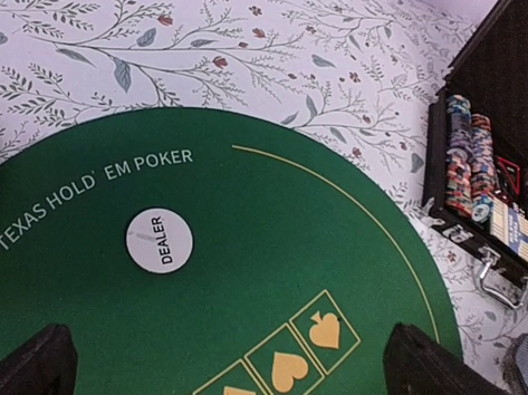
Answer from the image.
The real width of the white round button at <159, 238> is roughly 1.8 in.
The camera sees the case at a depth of 16.0 in.
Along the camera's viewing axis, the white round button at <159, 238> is 10.2 in out.
